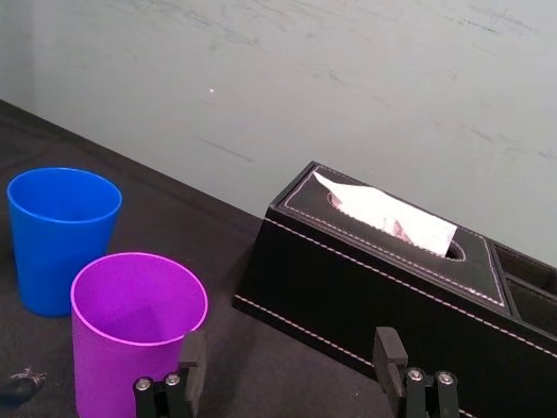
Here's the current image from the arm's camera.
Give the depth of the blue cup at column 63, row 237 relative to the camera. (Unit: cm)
22.8
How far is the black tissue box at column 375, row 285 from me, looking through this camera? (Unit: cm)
28.5
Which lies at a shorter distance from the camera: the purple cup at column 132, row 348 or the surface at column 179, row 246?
purple cup at column 132, row 348
